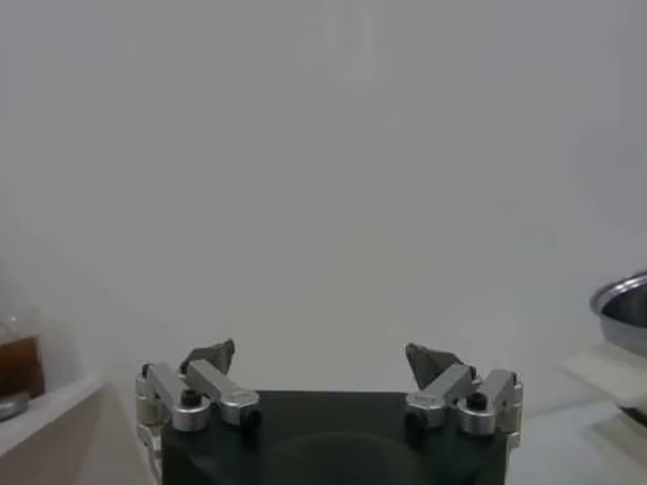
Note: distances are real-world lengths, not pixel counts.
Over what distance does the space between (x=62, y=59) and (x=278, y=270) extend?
446mm

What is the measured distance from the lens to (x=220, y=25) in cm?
61.7

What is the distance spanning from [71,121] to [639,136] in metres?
0.82

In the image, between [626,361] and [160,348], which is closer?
[626,361]

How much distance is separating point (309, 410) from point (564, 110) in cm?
63.3

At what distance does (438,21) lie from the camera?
620 mm

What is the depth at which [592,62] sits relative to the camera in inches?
24.46

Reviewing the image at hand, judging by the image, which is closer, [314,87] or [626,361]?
[626,361]

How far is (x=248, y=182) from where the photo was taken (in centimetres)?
62.9

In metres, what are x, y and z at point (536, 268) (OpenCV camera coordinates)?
(0.307, 0.037, 0.635)

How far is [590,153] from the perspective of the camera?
627 mm

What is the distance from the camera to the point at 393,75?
62.2 cm

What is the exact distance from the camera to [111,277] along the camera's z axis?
0.64 m

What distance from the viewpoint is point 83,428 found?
0.65m

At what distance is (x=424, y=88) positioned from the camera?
62.3cm

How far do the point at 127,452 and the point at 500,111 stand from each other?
29.79 inches

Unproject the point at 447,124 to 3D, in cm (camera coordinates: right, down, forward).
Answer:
(17.6, -16.8, 62.5)

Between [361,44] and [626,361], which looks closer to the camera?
[626,361]

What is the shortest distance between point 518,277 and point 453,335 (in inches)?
4.91

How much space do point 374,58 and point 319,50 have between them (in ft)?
0.26

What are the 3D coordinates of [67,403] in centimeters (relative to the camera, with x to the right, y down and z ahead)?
(-34.4, 21.7, 56.3)
